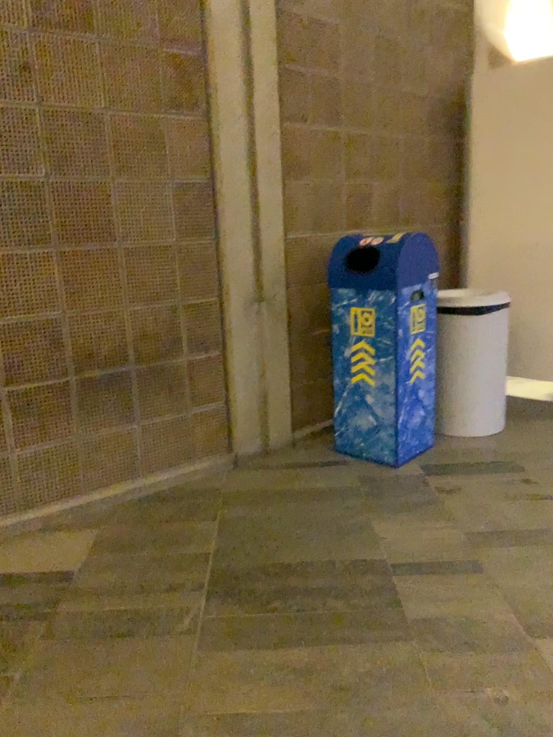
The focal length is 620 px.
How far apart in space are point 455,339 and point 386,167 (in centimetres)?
107

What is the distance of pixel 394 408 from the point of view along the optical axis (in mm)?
2824

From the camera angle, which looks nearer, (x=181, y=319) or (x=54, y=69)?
(x=54, y=69)

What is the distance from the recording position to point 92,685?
1.55 meters

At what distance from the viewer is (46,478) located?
8.05 feet

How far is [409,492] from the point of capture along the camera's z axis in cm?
257

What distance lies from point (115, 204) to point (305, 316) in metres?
1.12

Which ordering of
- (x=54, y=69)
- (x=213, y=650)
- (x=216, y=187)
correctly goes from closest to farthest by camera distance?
(x=213, y=650), (x=54, y=69), (x=216, y=187)

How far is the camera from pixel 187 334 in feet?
8.91

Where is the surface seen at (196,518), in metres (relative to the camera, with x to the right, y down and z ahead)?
(-0.31, 0.62, 2.42)

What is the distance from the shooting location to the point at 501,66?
3627mm

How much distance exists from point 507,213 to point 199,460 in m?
2.31

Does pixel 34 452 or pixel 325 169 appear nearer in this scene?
pixel 34 452

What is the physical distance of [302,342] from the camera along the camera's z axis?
313 cm

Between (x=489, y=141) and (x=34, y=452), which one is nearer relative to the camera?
(x=34, y=452)

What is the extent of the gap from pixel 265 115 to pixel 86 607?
2124mm

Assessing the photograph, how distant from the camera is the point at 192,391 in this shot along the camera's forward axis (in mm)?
2777

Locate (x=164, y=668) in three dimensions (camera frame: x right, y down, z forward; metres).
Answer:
(-0.29, 0.80, 1.60)

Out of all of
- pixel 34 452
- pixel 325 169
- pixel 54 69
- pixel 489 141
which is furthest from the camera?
pixel 489 141

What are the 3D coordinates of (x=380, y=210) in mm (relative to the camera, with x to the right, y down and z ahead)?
(591, -847, 3465)

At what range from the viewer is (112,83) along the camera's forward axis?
2.36 m

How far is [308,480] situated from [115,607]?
111 centimetres

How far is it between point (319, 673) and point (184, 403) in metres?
1.44
